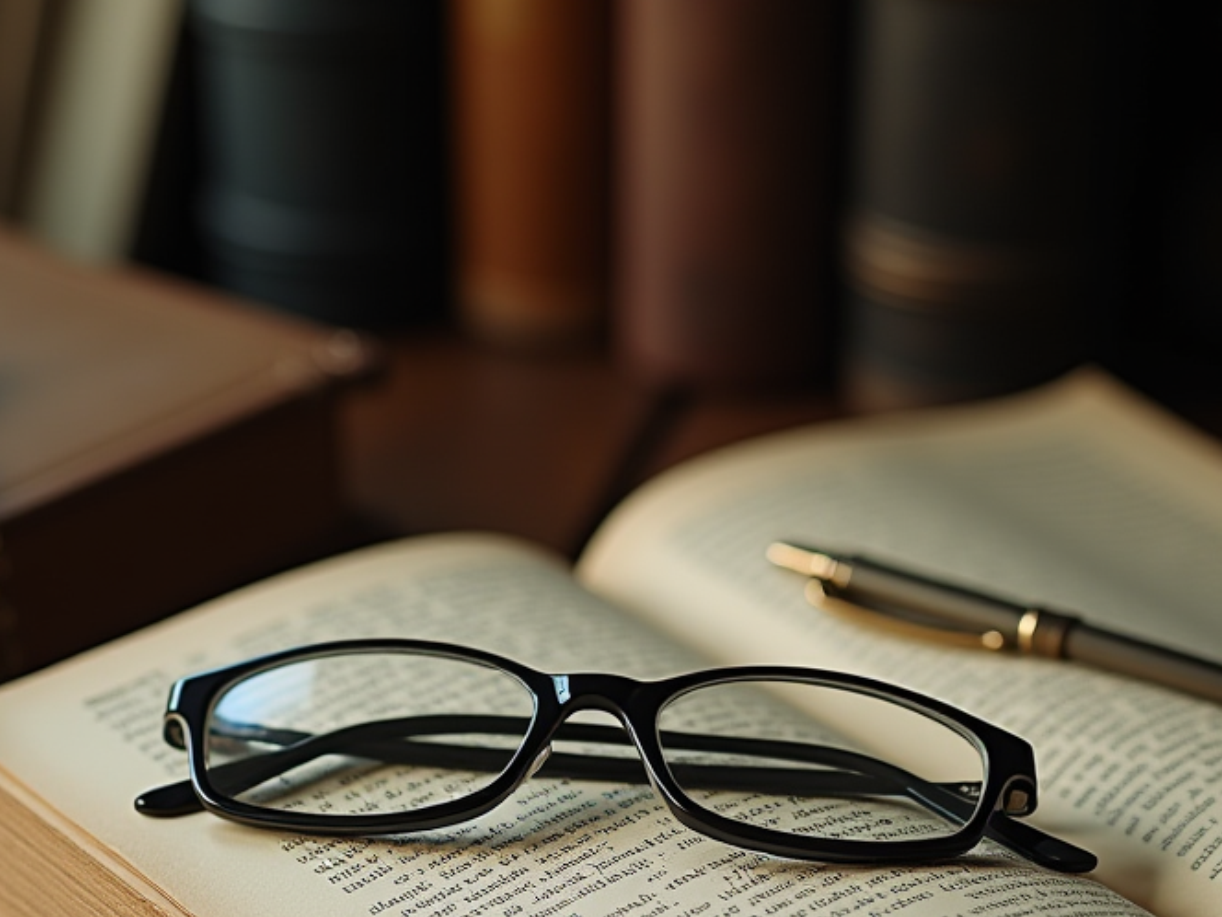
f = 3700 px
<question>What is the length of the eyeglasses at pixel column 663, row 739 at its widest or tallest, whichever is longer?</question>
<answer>~13.8 centimetres</answer>
